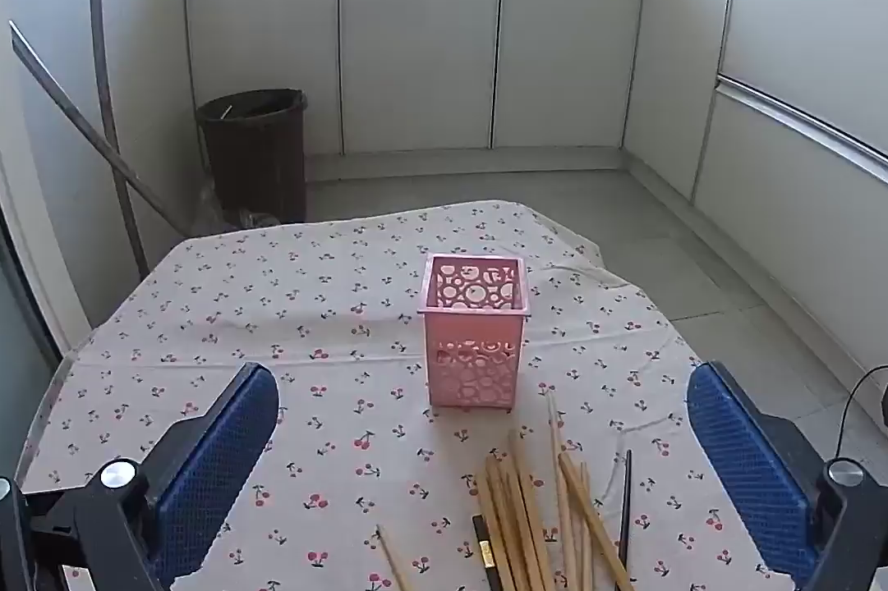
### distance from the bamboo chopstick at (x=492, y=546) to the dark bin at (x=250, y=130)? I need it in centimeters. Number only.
92.1

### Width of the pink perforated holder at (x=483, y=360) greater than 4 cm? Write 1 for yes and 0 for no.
1

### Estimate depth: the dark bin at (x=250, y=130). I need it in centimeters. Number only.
95.0

